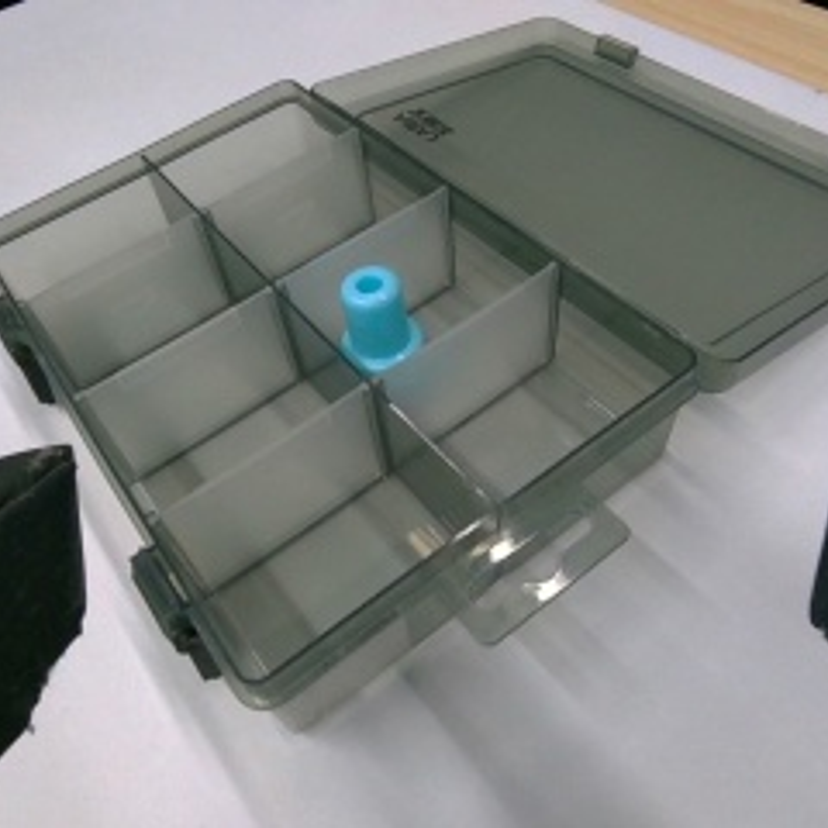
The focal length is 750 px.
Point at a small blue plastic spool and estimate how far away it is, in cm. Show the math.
Pixel: (381, 339)
Endpoints: (347, 330), (405, 306)
Span in pixels = √((405 - 347)² + (330 - 306)²) = 63 px
Physical span ≈ 1.8 cm
Depth = focal length · physical span / span in pixels = 750 · 1.8 / 63 = 21.4 cm
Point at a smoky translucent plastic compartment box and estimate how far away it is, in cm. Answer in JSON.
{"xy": [622, 229], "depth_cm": 26.6}
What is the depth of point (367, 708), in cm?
18.2
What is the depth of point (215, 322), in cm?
21.0
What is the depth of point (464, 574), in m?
0.160
